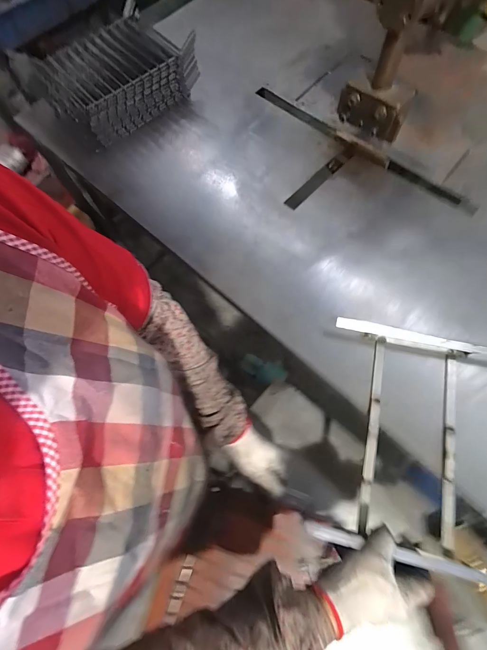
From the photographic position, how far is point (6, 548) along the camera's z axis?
0.169 metres

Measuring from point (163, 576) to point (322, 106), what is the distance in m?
0.895

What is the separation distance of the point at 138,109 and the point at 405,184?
1.748ft

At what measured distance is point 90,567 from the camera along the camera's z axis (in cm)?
20.5

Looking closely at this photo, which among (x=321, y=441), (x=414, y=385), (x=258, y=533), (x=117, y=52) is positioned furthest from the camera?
(x=117, y=52)

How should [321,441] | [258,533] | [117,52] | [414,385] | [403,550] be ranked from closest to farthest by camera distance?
1. [403,550]
2. [414,385]
3. [258,533]
4. [321,441]
5. [117,52]

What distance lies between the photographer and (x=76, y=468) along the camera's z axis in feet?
0.629

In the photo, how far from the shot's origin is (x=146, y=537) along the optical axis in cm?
25.8

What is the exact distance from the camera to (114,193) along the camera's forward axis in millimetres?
617

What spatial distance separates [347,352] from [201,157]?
46.7 centimetres

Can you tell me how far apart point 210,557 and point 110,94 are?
0.814 meters

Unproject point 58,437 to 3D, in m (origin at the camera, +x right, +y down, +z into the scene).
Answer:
(-0.111, 0.067, 0.194)

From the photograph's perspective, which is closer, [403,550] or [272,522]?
[403,550]

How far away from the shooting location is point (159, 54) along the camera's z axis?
64.1 centimetres

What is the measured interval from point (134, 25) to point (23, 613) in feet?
3.066

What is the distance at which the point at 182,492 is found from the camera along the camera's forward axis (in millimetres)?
334

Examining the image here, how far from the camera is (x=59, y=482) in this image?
186mm

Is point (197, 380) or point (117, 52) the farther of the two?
point (117, 52)

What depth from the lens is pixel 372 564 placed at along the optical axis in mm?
332

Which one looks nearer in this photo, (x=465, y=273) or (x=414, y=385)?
(x=414, y=385)

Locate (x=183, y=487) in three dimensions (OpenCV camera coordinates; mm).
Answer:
(-62, 167, 334)

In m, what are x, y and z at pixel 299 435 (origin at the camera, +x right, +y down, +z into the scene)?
(0.098, 0.192, 0.564)

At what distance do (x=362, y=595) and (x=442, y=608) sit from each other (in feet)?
0.777
